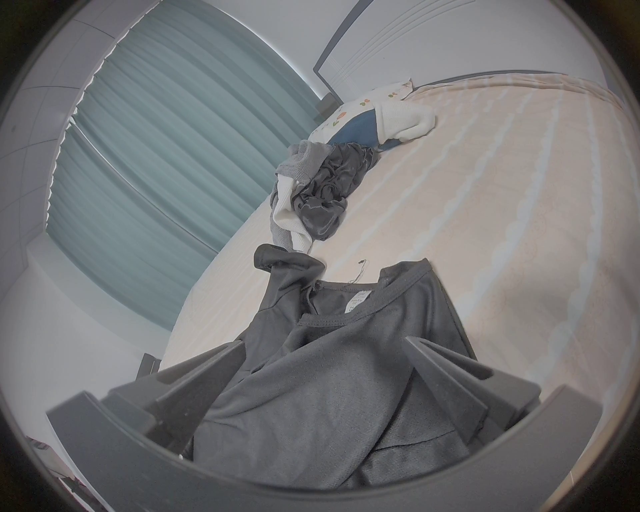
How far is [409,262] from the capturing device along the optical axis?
0.161 m

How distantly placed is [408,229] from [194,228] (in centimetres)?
182.1

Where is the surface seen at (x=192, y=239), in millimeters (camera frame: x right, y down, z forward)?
(-1259, -170, 1478)

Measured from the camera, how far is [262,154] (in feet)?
4.300

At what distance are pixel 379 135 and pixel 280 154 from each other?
129.7 cm

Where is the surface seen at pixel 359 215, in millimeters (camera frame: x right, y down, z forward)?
(67, -68, 279)

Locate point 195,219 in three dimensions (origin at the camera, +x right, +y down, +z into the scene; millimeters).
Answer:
(-1167, -347, 1403)

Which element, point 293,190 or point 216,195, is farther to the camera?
point 216,195

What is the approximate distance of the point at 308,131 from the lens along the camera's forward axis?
1311 millimetres

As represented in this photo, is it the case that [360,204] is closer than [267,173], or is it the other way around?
[360,204]

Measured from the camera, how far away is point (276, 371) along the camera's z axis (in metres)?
0.155

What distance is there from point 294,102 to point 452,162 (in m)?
1.561

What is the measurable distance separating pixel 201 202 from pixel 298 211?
1.524 m

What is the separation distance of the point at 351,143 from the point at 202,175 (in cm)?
147.7

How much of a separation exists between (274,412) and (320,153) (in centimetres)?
42.1

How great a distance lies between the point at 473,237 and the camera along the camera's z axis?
130 mm

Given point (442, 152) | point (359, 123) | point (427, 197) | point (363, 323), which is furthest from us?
point (359, 123)

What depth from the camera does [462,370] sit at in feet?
0.155

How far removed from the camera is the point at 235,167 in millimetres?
1297

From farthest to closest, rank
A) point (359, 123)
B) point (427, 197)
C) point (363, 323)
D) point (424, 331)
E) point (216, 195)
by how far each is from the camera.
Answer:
point (216, 195) → point (359, 123) → point (427, 197) → point (363, 323) → point (424, 331)

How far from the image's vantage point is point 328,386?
0.130 meters

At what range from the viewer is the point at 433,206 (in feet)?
0.602

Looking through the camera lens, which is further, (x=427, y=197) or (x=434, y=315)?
(x=427, y=197)
